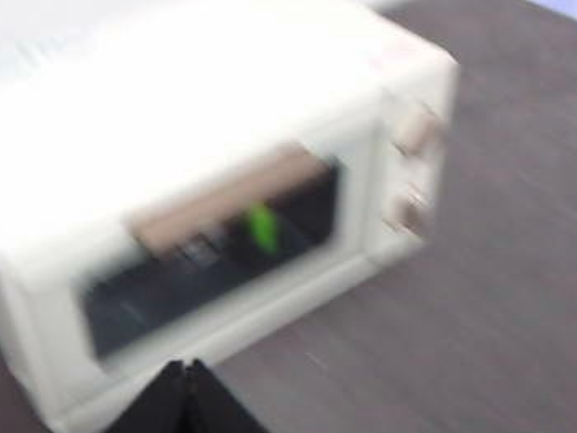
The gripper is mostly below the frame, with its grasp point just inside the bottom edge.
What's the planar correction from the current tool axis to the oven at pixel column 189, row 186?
0.1 in right / 2.5 in down.
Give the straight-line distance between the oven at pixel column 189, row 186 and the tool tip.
13.6 in.
